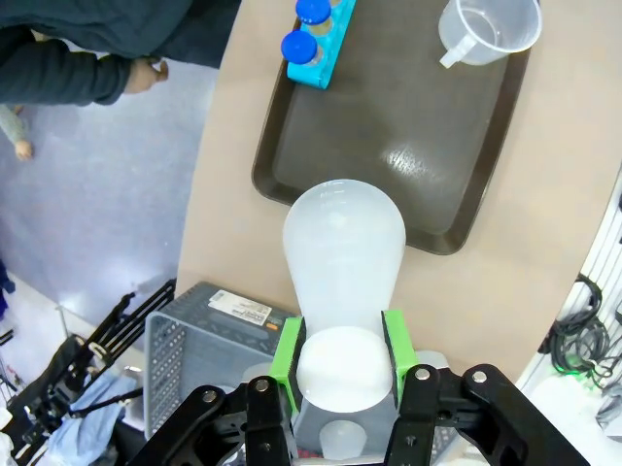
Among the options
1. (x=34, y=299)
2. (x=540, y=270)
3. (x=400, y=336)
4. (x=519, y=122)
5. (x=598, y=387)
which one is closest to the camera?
(x=400, y=336)

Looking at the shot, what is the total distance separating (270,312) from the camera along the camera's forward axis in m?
0.506

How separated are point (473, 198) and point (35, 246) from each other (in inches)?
93.58

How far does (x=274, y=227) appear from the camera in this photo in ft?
1.596

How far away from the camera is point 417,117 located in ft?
1.349

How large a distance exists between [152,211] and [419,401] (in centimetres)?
164.4

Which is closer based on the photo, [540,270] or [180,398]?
[540,270]

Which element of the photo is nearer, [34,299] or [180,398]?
[180,398]

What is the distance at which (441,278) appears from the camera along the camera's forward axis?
1.555 feet

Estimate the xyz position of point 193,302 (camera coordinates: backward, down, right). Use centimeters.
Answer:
(-46.1, 8.7, -16.4)

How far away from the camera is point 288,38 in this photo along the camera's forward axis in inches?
11.85

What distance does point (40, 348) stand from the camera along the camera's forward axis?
6.677 feet

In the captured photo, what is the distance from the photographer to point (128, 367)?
185.4 cm

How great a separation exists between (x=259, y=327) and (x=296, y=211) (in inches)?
11.24

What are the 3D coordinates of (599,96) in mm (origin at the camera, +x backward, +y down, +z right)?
(-357, -206, 413)

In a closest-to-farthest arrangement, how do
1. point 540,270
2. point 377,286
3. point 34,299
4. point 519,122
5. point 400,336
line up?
point 400,336 < point 377,286 < point 519,122 < point 540,270 < point 34,299

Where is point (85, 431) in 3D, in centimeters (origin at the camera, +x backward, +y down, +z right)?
(-136.2, 100.3, -118.7)

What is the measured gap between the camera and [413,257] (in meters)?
0.471

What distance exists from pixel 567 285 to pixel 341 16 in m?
0.500

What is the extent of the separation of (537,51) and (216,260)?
1.817 ft

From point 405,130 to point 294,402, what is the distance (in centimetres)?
38.1

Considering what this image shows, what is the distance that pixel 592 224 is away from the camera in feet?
1.360

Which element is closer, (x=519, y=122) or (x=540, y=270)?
(x=519, y=122)
